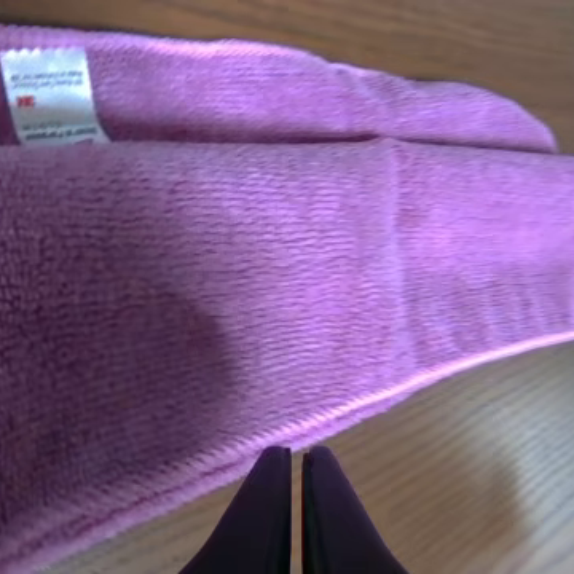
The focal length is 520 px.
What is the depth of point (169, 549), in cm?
13.3
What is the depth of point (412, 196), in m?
0.17
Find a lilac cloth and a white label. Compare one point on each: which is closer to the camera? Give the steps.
Lilac cloth: at (109, 313), depth ≈ 9.9 cm
White label: at (45, 74), depth ≈ 12.3 cm
Comparison: 9.9 < 12.3
Closer to the camera: lilac cloth
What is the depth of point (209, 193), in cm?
11.6
